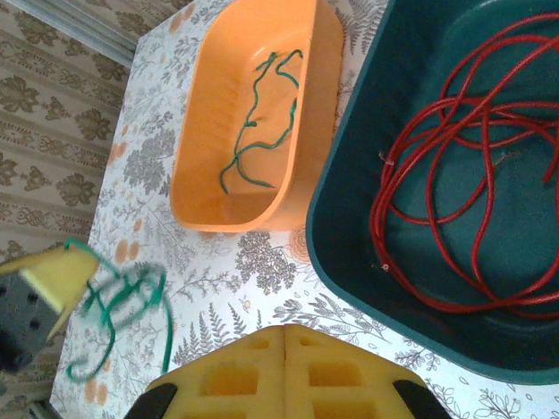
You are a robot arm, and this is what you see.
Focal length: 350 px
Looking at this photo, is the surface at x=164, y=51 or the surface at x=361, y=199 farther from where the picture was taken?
The surface at x=164, y=51, by depth.

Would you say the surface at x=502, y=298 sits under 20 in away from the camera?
yes

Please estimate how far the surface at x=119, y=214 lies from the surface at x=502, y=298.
Around 21.5 in, point to point.

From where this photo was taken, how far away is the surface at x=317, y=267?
It's 8.5 in away.

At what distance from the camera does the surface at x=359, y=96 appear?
The camera is 9.0 in from the surface at x=359, y=96.

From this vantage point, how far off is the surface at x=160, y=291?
It's about 17.4 in away.

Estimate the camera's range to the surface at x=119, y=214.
22.7 in, roughly.

